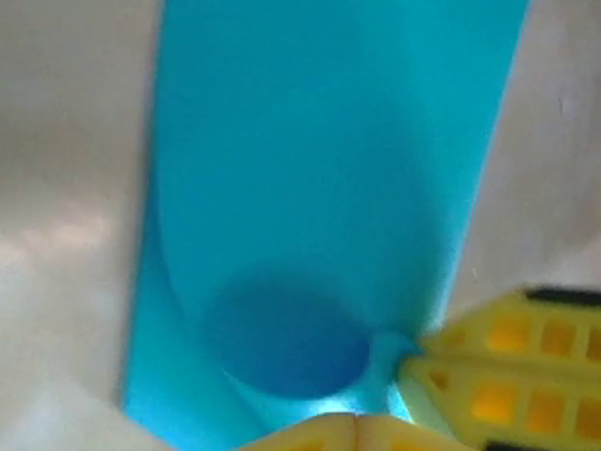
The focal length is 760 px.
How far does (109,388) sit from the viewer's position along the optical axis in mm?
134

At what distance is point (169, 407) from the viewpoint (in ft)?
0.481

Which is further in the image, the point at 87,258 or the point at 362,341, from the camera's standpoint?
the point at 362,341

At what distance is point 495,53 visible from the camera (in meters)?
0.174

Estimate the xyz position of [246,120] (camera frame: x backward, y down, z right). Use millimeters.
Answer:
(-131, -18, -9)

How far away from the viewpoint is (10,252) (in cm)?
11.1

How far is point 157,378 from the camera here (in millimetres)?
141

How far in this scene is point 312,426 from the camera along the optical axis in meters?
0.087

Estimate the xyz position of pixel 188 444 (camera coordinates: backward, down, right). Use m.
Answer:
(-0.154, 0.043, -0.022)

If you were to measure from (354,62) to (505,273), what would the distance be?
106mm

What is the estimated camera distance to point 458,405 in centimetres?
17.7

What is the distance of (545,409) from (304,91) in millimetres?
91

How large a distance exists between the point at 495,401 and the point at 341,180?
6.6 cm

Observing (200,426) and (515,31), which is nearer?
(200,426)

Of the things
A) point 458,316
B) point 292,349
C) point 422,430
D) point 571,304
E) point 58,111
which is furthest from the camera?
point 458,316

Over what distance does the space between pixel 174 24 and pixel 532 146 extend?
12.4 centimetres

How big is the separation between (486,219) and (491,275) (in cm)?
2.2

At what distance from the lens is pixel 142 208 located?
0.124m

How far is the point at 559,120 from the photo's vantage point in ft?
0.694

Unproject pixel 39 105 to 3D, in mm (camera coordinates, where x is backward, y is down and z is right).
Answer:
(-105, -16, -35)

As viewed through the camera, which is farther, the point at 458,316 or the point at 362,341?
the point at 458,316

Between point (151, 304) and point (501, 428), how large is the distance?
8.5 cm

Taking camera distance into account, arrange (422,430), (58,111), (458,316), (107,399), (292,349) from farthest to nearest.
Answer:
(458,316), (292,349), (107,399), (58,111), (422,430)
